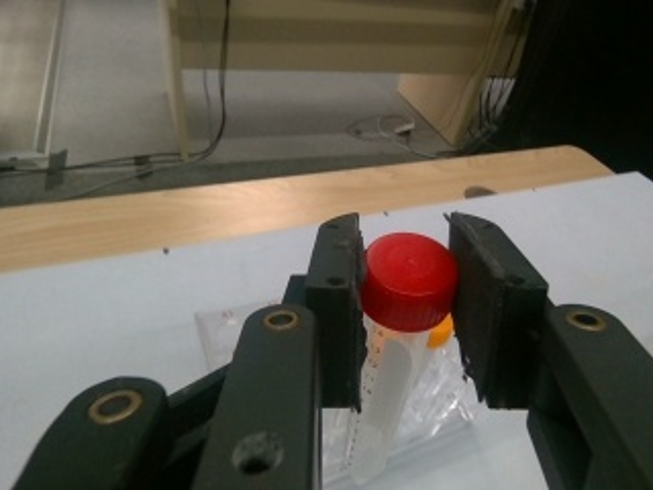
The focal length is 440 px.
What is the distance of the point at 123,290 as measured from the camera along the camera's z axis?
1.064 feet

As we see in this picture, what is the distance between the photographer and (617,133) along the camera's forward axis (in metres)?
1.14

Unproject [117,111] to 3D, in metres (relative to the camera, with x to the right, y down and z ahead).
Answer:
(-0.835, -0.536, 1.834)

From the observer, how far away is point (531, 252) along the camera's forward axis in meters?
0.41

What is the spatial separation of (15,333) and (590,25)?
4.804 ft

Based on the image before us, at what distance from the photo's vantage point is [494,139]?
1.52 metres

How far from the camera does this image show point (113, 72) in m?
2.08

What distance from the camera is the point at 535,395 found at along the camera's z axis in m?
0.07

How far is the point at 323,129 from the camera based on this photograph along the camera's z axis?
6.376ft

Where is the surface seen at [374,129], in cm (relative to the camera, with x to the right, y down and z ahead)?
(22.1, -52.6, 201.1)

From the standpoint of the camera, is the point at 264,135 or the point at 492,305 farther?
the point at 264,135

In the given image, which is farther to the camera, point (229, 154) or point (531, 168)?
point (229, 154)

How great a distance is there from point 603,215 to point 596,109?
3.009 ft

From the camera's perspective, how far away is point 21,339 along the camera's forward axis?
28.7 cm

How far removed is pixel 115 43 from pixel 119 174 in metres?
1.18

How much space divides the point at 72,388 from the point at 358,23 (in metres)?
1.46

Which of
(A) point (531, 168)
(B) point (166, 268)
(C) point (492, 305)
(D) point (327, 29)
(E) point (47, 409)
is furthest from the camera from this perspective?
(D) point (327, 29)
